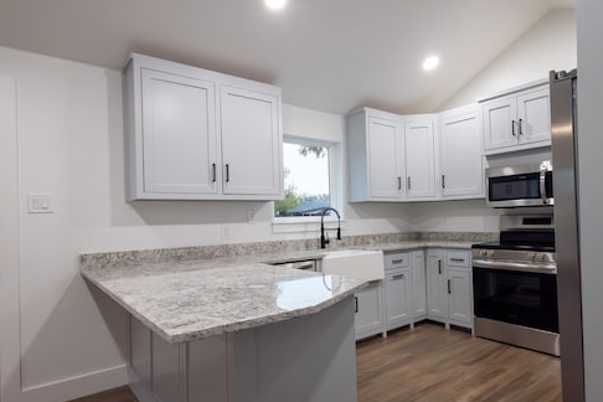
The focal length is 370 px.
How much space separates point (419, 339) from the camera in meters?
3.33

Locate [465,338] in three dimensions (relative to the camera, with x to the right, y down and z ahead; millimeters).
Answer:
(1525, 1268, 3290)

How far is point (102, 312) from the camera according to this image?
2.73 meters

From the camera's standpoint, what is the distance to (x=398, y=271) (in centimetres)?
359

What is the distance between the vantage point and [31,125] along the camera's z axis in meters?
2.56

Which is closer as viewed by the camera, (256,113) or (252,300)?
(252,300)

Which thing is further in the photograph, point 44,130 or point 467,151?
point 467,151

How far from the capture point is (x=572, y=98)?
1.14m

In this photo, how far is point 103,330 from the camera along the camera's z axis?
2.73 meters

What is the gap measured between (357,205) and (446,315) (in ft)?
4.85

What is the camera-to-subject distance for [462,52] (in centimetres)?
377

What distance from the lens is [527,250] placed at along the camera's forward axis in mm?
2939

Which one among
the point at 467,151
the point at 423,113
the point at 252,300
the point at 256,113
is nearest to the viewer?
the point at 252,300

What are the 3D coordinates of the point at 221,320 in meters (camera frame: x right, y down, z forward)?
(-0.22, 0.34, 1.05)

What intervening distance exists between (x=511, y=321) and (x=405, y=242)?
1.49 metres

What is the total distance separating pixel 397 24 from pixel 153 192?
2.43 m

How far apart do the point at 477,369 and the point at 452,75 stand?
9.88 ft

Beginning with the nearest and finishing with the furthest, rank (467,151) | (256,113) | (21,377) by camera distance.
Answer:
(21,377) < (256,113) < (467,151)

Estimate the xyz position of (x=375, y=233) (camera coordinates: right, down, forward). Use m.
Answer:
(0.87, 0.38, 4.26)

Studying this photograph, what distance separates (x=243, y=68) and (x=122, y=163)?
3.98 ft

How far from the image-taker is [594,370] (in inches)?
37.1

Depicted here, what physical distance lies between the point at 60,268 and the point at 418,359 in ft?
8.76

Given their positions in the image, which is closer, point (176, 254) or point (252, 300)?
point (252, 300)
